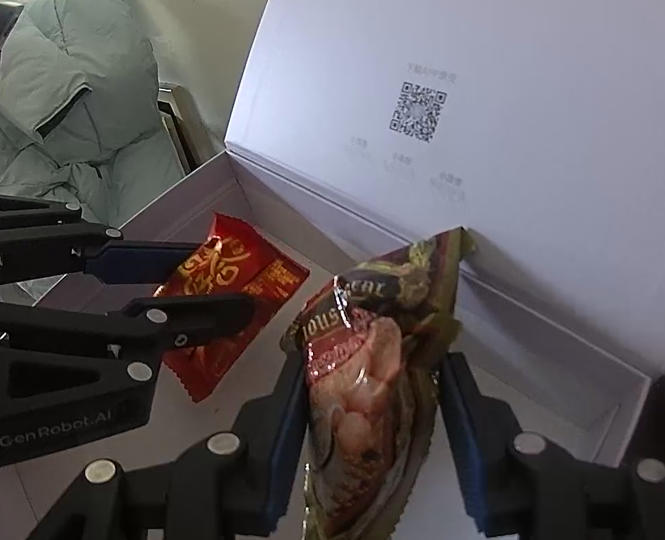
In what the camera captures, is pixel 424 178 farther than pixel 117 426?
Yes

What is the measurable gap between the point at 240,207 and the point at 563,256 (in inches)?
7.05

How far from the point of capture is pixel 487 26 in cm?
11.6

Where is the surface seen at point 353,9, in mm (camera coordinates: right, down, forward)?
(7, -108, 151)

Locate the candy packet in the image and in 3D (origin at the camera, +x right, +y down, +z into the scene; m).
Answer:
(228, 287), at (-0.042, 0.007, 0.166)

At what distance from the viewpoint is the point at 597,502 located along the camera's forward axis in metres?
0.057

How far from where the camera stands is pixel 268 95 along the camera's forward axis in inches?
7.50

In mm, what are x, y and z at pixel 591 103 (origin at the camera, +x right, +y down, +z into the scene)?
(75, -49, 99)

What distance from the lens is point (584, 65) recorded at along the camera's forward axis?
9.8 cm

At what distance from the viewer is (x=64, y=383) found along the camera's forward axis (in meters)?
0.089

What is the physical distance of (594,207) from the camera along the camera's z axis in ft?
0.341

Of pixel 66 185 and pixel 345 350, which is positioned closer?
pixel 345 350

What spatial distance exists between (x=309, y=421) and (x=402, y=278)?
43 mm

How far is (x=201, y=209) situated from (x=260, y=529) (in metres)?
0.185

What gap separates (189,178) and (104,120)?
54.8 centimetres

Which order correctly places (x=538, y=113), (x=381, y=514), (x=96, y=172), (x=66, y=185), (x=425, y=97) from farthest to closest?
(x=96, y=172)
(x=66, y=185)
(x=425, y=97)
(x=538, y=113)
(x=381, y=514)

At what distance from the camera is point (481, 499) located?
0.212ft

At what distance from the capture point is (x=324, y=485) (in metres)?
0.087
